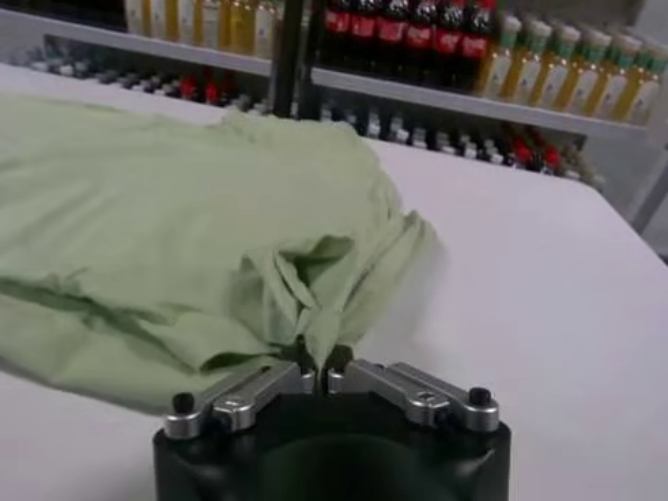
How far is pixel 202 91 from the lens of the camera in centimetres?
132.5

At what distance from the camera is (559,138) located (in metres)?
1.433

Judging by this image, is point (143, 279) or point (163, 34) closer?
point (143, 279)

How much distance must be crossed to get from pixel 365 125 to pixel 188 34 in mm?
552

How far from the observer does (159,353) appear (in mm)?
250

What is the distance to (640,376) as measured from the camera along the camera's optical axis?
290 mm

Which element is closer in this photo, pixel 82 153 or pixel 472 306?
pixel 472 306

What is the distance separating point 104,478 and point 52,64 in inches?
59.43

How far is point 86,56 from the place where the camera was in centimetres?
144.3

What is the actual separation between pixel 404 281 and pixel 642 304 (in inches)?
7.58

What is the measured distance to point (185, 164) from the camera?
41.2 cm

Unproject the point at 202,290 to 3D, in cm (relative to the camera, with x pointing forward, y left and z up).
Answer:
(27.4, 8.2, -2.5)

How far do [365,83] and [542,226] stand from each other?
859mm

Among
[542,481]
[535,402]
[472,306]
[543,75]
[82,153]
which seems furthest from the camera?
[543,75]

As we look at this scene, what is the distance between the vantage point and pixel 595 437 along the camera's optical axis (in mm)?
242

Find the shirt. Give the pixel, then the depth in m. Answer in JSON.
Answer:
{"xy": [109, 191], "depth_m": 0.348}

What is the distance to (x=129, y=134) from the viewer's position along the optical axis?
1.443 ft

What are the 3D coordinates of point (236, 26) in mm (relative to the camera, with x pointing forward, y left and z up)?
(1202, 265, 602)
